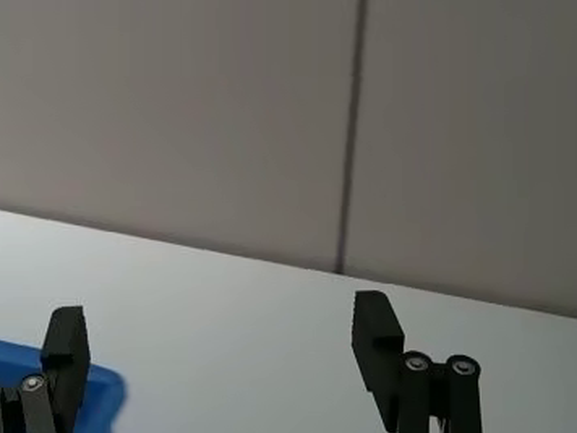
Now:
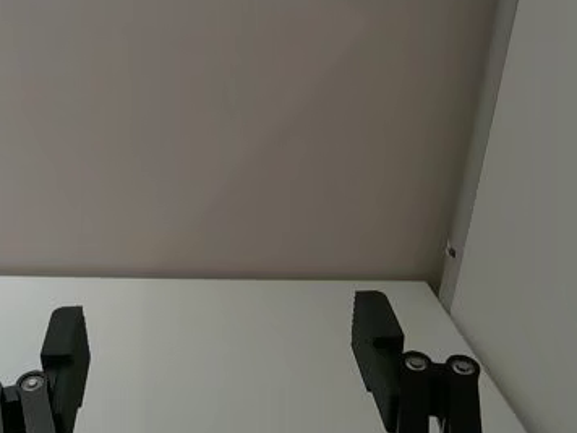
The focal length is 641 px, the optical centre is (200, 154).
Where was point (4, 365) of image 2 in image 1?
hidden
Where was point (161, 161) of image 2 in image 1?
out of view
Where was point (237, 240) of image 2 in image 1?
out of view
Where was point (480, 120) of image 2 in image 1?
out of view
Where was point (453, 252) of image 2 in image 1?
out of view
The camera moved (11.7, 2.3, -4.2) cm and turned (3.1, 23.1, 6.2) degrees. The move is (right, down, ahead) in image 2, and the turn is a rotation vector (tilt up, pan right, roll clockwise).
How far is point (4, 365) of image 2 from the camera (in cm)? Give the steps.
Match in image 1: hidden, so can't triangulate
Estimated depth: about 46.4 cm
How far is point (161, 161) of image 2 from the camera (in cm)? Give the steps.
Match in image 1: out of view, so can't triangulate
Estimated depth: about 55.6 cm
